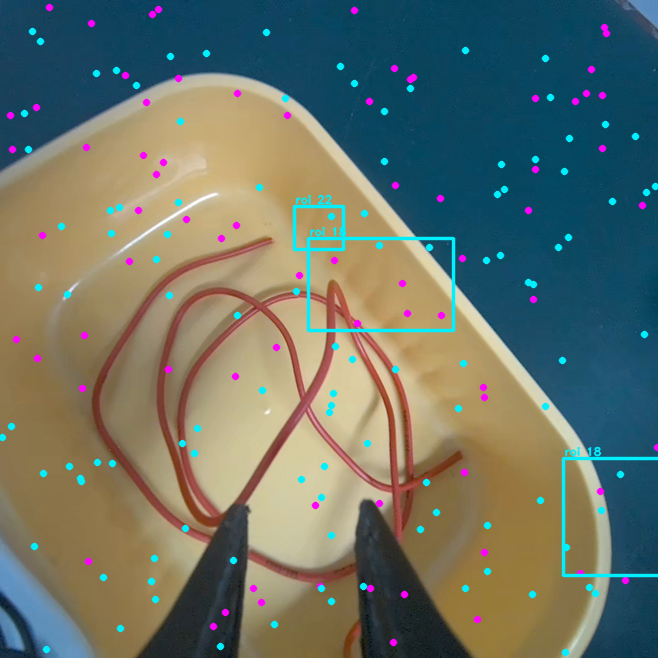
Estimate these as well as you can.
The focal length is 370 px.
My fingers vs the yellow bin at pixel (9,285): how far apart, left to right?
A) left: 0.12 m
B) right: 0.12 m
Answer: A
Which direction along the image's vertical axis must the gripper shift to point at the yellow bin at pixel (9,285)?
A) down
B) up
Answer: B
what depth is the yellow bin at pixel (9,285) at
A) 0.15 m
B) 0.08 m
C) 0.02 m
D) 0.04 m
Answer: A
